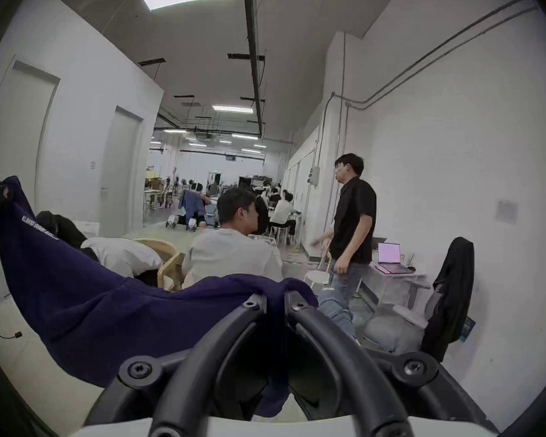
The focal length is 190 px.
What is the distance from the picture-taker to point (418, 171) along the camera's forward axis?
1.551m

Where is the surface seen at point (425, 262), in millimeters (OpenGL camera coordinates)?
(1432, -430, -1355)

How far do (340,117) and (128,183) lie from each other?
14.506 feet

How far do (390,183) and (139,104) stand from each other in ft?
14.715

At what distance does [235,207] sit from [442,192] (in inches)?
69.32

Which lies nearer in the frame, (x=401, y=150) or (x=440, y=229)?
(x=440, y=229)

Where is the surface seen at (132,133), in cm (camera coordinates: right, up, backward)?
(-273.1, 160.4, -271.6)

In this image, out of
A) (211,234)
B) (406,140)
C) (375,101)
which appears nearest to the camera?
(211,234)

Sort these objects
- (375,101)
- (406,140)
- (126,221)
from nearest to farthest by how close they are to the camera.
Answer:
(406,140) < (375,101) < (126,221)

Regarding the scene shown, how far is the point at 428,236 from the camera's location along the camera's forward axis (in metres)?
1.365

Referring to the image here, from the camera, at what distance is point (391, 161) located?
2023 millimetres

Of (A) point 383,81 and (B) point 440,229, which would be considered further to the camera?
(A) point 383,81

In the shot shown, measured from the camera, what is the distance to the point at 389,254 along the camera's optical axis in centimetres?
169.2

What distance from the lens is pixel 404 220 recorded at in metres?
1.730

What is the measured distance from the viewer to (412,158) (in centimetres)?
163.7

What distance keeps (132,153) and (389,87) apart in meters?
4.634

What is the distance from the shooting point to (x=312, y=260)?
11.682 ft

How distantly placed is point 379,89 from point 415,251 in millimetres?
2455

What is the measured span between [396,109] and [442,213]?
5.130 ft

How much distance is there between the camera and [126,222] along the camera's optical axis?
3.086 m

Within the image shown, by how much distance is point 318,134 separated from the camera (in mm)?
3419

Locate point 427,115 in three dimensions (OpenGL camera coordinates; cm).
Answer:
(165.2, 108.7, -133.4)

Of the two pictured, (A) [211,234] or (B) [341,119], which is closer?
(A) [211,234]
